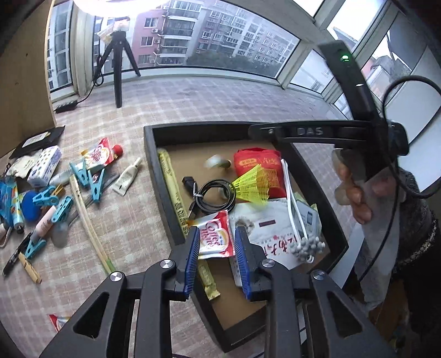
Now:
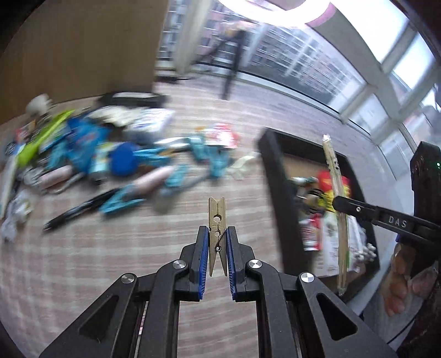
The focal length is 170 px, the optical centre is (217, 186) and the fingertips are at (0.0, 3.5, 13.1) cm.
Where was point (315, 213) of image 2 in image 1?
[218, 210]
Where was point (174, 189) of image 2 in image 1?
[65, 222]
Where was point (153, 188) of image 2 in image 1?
[49, 227]
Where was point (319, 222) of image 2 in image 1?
[225, 220]
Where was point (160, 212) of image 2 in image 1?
[59, 246]
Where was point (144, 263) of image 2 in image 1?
[60, 292]
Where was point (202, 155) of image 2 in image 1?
[83, 181]
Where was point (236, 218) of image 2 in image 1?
[119, 239]
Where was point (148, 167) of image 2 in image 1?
[46, 208]
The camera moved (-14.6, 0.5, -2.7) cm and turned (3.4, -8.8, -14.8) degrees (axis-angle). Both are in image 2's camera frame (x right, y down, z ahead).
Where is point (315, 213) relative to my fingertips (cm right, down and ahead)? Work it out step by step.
Same point in image 1: (218, 210)
Lens distortion: too large to triangulate
Estimated depth: about 25.5 cm
Right of the camera: about 16.8 cm
Down from the camera: about 4.5 cm
From the fingertips = (right, down, depth) - fingertips = (16.8, 4.5, 25.5) - (0.0, 3.5, 13.1) = (16.8, 1.0, 12.4) cm
Would the fingertips close on that exact spot? no
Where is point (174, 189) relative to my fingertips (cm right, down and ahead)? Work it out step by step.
Same point in image 1: (65, 222)
Lens distortion: too large to triangulate
Estimated depth: about 23.1 cm
Right of the camera: about -6.0 cm
Down from the camera: about 0.3 cm
From the fingertips = (right, down, depth) - fingertips = (-6.0, 0.3, 23.1) - (0.0, 3.5, 13.1) = (-6.0, -3.2, 10.0) cm
Would the fingertips close on that exact spot? no
